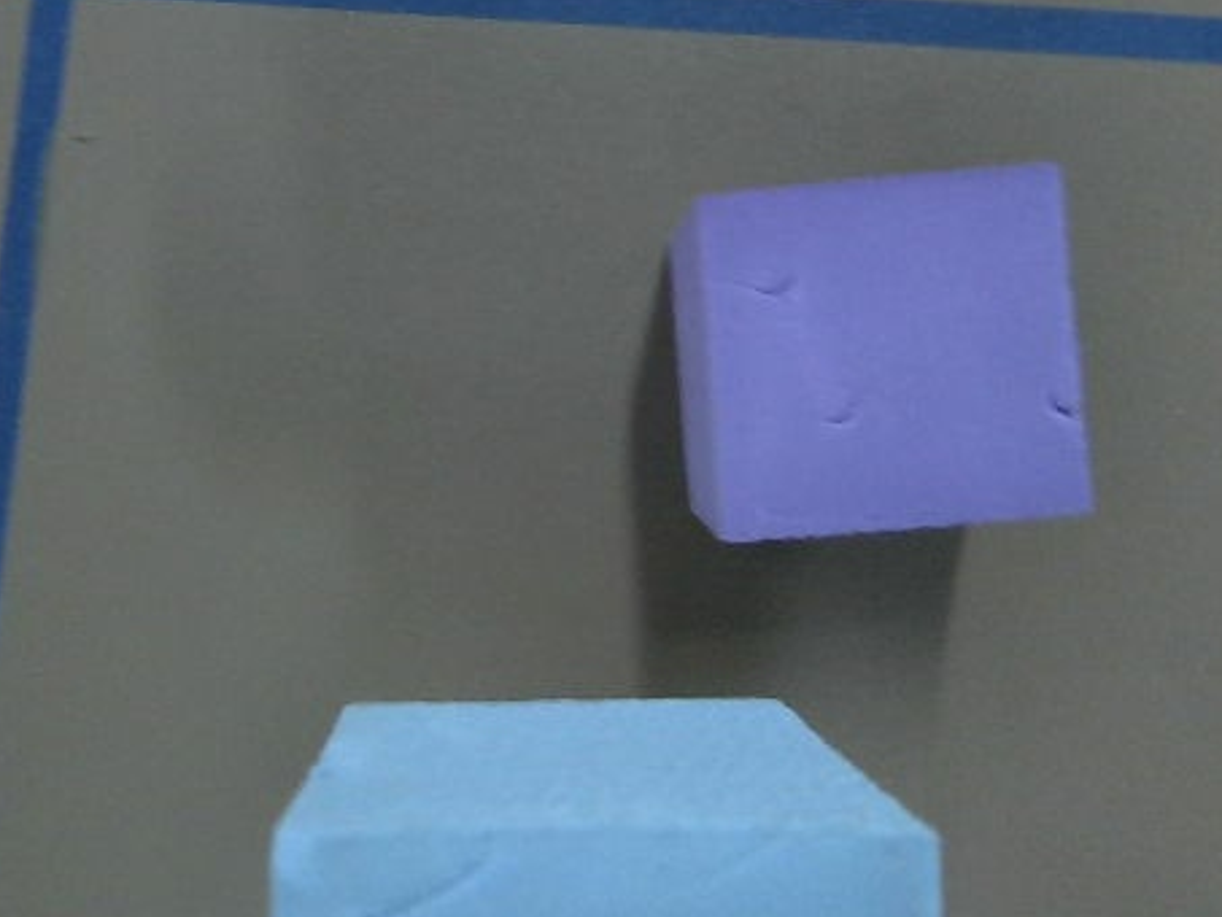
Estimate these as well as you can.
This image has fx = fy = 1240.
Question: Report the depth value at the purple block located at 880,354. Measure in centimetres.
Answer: I'd say 20.9cm.

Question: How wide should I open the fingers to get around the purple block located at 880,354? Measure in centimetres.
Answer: I'd say 6.6cm.

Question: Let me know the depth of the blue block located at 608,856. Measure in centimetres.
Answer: 11.2cm, roughly.

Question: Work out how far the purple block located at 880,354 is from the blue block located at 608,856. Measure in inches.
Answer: I get 4.7in.

